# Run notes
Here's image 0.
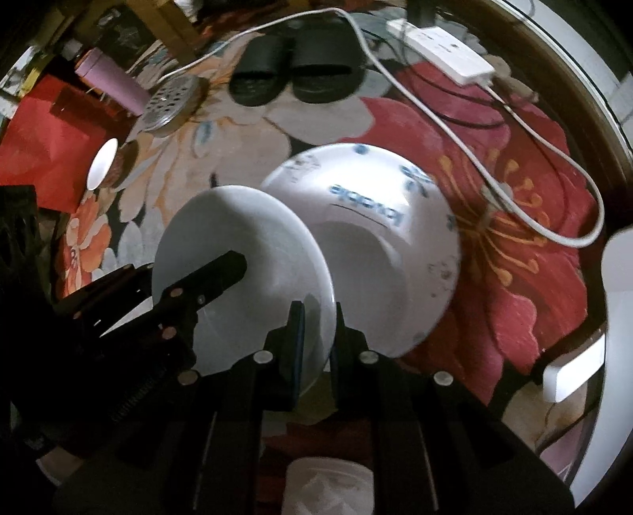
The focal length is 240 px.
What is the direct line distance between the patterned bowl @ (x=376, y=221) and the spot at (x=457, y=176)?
123 mm
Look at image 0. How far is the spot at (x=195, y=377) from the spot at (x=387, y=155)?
202 mm
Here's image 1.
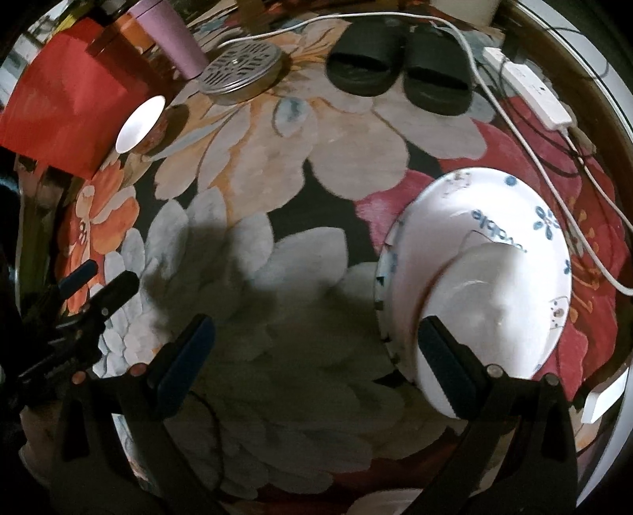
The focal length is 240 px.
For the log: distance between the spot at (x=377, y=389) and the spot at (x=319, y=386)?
55 mm
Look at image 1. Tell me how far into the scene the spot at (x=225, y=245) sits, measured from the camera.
253 mm
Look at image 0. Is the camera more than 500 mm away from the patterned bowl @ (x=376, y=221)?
no
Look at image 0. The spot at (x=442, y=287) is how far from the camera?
175 mm
